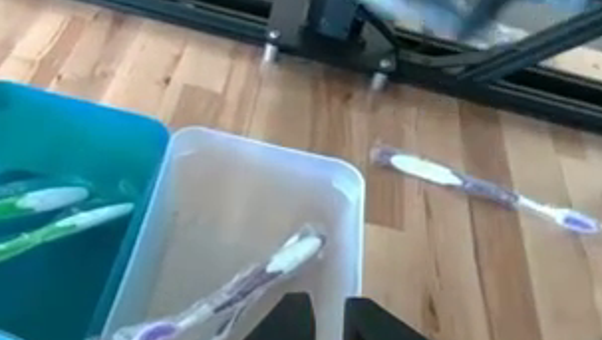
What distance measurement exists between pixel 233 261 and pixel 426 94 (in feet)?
0.984

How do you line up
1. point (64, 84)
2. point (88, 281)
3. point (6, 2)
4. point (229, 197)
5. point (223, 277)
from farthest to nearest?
point (6, 2), point (64, 84), point (229, 197), point (223, 277), point (88, 281)

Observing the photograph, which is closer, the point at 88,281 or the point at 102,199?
the point at 88,281

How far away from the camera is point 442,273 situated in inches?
18.47

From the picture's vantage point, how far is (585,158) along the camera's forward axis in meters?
0.626

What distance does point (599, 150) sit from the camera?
25.23 inches

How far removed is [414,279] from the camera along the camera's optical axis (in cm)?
45.8

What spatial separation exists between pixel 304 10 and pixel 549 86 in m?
0.264

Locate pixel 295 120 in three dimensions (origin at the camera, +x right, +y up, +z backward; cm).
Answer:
(-0.6, 4.2, -56.3)

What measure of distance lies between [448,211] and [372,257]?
9.2 centimetres

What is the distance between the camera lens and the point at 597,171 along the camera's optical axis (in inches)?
24.15

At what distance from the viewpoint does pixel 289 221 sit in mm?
455

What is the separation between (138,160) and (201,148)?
0.044m

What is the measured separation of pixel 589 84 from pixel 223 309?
50.9 cm

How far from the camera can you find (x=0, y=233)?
36.3cm

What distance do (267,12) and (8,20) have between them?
0.245 meters

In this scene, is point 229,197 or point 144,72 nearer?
point 229,197

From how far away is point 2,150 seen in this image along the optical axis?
427 mm

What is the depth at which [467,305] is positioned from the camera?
1.481 ft

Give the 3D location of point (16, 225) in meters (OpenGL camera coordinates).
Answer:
(-0.169, -0.033, -0.372)

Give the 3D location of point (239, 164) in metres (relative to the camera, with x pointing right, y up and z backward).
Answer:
(-0.042, 0.003, -0.434)

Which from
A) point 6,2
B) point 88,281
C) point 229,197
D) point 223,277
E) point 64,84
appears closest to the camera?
point 88,281

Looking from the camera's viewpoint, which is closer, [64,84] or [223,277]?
[223,277]
